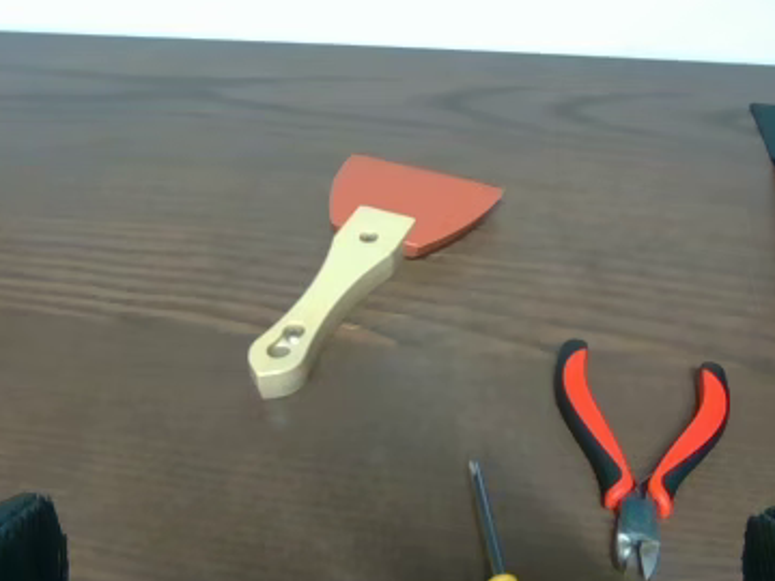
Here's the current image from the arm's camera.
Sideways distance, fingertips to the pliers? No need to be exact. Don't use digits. right by eighty-seven millimetres
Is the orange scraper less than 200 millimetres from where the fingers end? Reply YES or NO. NO
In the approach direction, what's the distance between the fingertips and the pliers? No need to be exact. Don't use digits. one hundred twenty-three millimetres
